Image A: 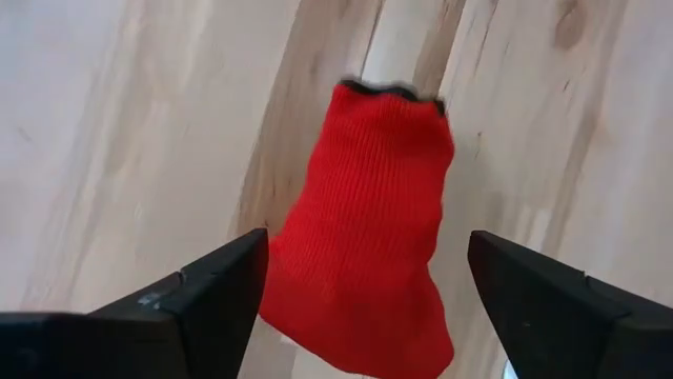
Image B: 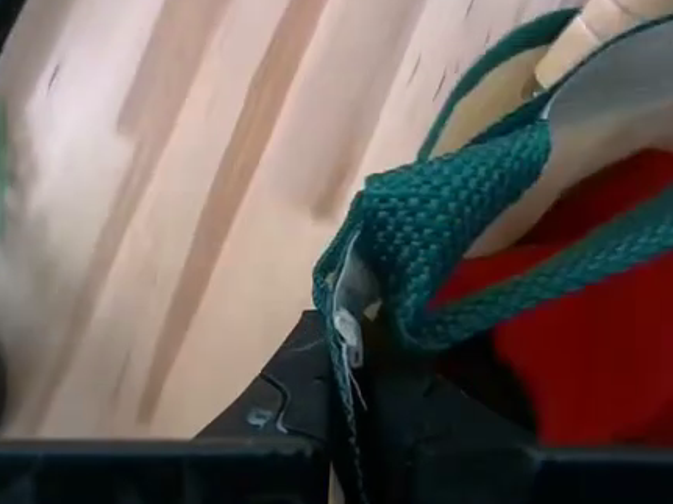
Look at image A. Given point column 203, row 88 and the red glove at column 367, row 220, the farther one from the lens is point column 203, row 88.
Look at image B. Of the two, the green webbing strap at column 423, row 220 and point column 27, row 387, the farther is point column 27, row 387.
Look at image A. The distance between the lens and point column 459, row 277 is 0.20 m.
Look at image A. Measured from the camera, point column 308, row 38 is 0.19 m away.
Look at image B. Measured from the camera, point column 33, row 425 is 0.21 m away.
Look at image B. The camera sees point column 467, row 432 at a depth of 0.06 m.
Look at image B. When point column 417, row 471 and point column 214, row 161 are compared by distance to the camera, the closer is point column 417, row 471.
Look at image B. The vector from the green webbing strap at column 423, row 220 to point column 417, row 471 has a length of 0.04 m.
